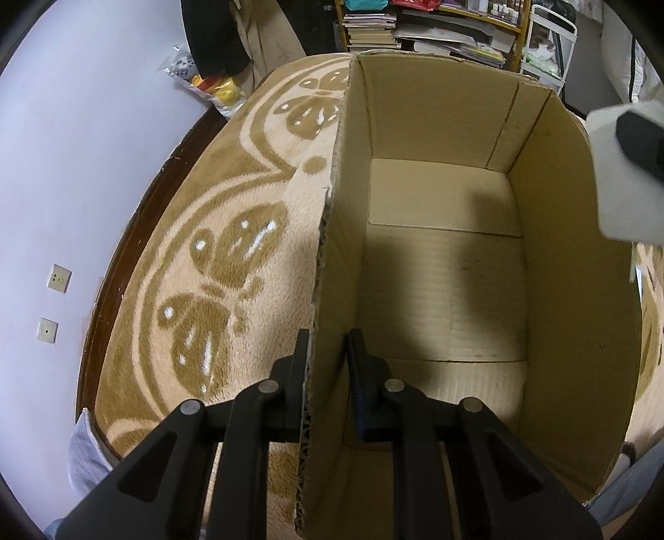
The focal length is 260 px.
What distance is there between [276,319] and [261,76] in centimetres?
100.5

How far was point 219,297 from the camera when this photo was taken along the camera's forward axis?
21.4cm

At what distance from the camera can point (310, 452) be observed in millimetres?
67

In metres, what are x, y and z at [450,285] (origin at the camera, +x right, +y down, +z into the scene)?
(0.087, 0.010, 0.169)

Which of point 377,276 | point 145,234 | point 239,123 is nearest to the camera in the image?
point 377,276

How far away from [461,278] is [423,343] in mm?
55

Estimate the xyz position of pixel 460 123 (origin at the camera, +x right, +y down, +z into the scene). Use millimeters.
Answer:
(99, -112, 151)

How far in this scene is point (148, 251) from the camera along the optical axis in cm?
25.8

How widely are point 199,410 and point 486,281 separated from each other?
0.623 feet

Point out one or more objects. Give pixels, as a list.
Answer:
- open cardboard box [573,291]
- wall [62,166]

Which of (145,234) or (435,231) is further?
(145,234)

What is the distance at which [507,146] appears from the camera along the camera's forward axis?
0.15m

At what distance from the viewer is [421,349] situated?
0.16 m

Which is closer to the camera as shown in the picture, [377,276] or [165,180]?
[377,276]

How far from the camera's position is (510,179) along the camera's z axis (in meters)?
0.18

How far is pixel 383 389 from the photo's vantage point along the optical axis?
7.5cm

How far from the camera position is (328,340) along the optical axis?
3.56 inches

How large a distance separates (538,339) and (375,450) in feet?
0.45
